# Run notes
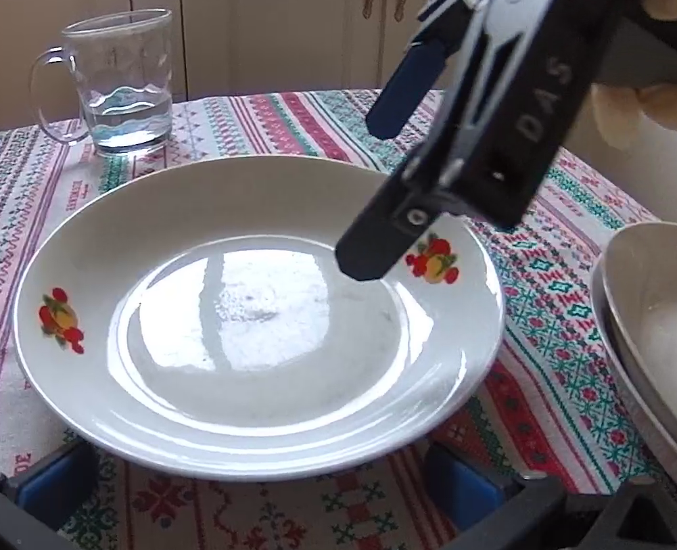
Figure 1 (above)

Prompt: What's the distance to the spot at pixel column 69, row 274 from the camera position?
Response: About 0.182m

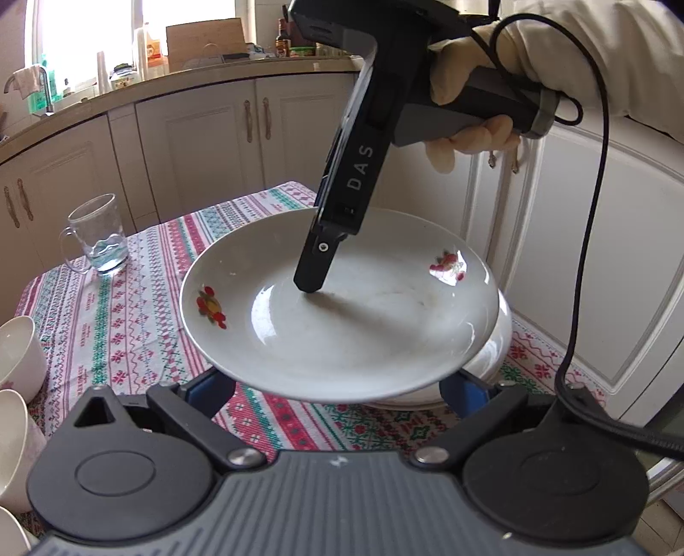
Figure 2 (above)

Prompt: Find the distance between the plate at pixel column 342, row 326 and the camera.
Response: About 0.167m

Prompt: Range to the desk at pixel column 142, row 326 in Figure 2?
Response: About 0.284m

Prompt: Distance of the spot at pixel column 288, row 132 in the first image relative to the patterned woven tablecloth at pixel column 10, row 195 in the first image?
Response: About 0.206m

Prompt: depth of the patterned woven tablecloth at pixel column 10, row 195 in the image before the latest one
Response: About 0.281m

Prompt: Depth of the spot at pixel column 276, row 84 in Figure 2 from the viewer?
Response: About 0.852m

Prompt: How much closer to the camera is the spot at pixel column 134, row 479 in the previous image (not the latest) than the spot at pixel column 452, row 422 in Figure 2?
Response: 0.058m

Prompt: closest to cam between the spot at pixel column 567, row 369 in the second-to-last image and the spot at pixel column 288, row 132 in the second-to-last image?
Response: The spot at pixel column 567, row 369 in the second-to-last image

